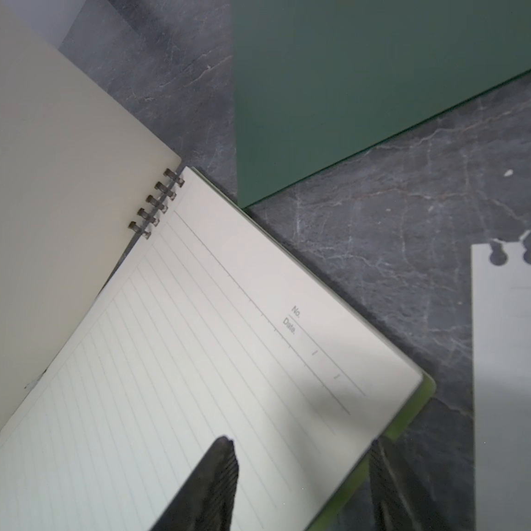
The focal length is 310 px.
Which side of centre, left or right, is the only one the dark green notebook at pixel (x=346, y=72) is present in? Answer in JSON.

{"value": "right"}

Imagine showing someone this image flipped left-to-right; which object would they see farther left, the dark green notebook or the top lined page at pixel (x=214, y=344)? Answer in JSON.

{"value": "the dark green notebook"}

In the camera's view, which way, right or left, should the top lined page be pushed to move it toward the gripper? Answer in JSON.

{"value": "right"}

If paint floods the photo upward from the bottom, does the dark green notebook stay clear of it longer than the top lined page? Answer in JSON.

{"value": "yes"}

